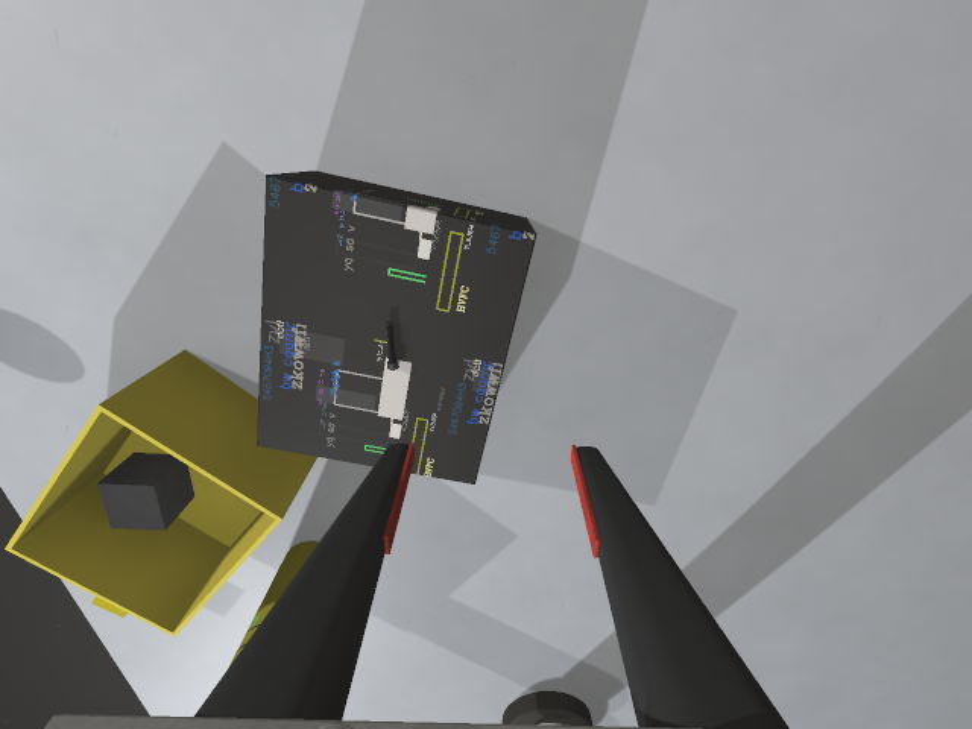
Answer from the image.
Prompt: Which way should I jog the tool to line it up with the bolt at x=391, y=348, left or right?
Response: left

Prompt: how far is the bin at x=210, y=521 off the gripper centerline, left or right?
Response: 22.8 cm left

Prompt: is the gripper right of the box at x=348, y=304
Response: yes

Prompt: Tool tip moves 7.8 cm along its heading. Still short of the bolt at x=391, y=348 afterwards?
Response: yes

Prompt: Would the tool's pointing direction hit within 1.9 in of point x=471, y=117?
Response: no

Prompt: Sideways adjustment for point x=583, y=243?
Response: 5.7 cm right

